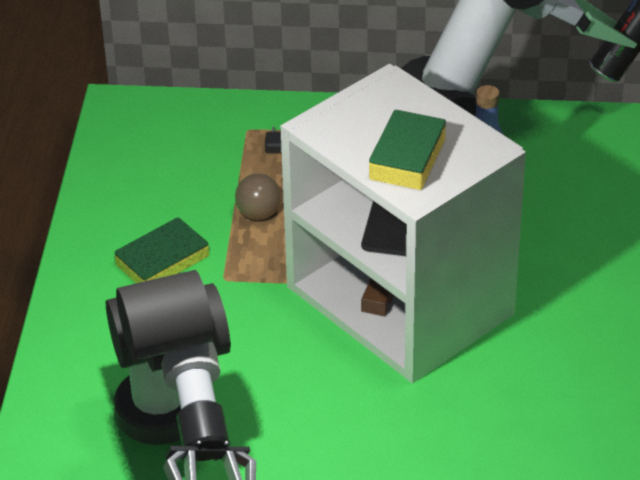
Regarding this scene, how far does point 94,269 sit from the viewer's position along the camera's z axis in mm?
2791

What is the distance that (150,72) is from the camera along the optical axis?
10.894 ft

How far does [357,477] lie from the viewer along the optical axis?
2499 mm

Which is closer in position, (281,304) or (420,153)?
(420,153)

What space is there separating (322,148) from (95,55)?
2277 mm

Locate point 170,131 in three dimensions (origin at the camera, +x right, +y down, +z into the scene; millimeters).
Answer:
(-227, -165, 3015)

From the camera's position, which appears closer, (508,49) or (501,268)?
(501,268)

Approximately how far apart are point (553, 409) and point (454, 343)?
0.161 m

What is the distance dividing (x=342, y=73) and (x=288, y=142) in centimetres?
74.1

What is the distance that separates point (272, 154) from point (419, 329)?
51.7 cm

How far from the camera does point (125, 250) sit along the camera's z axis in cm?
278.0

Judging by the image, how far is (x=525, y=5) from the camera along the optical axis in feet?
8.982

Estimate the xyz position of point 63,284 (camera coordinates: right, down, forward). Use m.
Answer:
(-0.358, 0.062, 2.769)

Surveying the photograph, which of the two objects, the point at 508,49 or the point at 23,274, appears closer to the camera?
the point at 508,49

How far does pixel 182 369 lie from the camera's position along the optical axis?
234.8 centimetres

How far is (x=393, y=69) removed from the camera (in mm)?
2647

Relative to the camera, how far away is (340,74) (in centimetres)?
329.2

